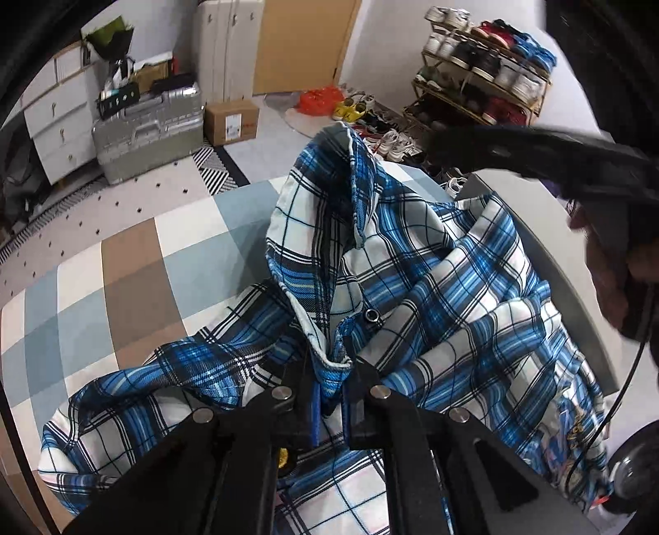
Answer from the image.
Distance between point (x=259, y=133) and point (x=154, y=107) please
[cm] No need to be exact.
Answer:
56 centimetres or so.
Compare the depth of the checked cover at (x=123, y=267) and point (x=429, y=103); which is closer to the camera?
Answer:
The closer one is the checked cover at (x=123, y=267).
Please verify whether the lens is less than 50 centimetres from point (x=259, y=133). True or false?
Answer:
False.
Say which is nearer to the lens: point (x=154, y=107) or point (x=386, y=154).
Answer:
Closer: point (x=154, y=107)
